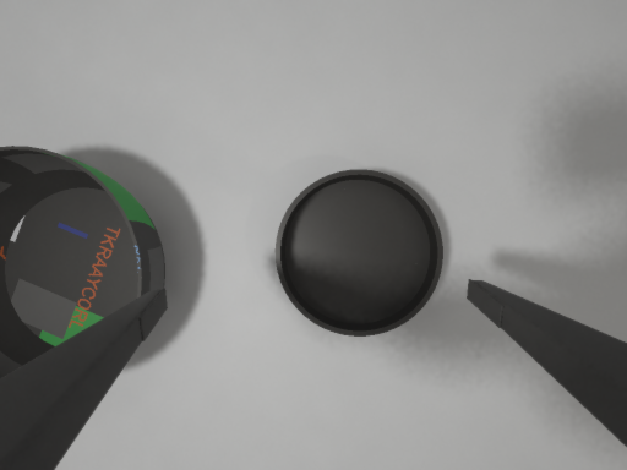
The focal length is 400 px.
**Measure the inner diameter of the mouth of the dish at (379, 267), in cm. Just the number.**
8

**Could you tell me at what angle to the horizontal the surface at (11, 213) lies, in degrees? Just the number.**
63

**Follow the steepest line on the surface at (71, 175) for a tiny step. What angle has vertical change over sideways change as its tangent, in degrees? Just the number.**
68

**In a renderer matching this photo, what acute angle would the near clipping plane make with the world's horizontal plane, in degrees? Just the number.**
4

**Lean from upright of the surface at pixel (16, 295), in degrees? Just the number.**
89

